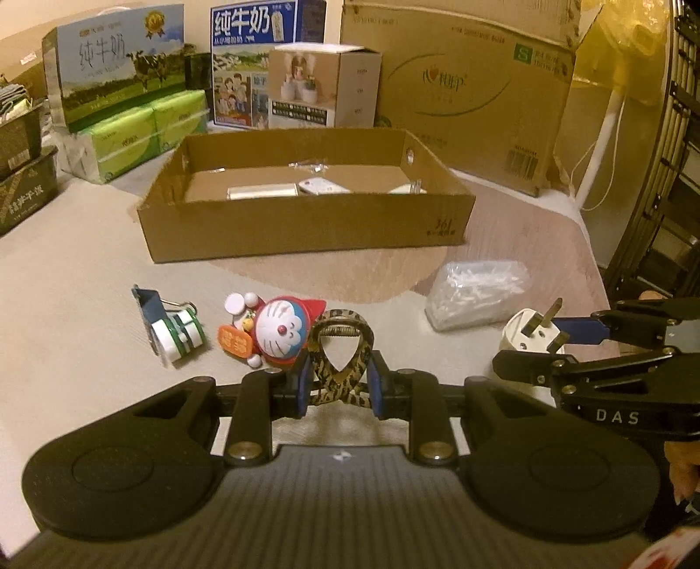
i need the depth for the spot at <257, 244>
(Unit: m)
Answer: Roughly 0.304 m
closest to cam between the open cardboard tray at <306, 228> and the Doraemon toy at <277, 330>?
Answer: The Doraemon toy
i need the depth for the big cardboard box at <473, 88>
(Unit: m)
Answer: Roughly 0.430 m
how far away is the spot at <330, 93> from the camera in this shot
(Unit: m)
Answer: Roughly 0.411 m
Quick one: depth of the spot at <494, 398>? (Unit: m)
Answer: Roughly 0.080 m
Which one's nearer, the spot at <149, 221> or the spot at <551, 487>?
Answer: The spot at <551, 487>
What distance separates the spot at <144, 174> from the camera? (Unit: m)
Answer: Roughly 0.444 m
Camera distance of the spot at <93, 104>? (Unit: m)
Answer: Roughly 0.375 m
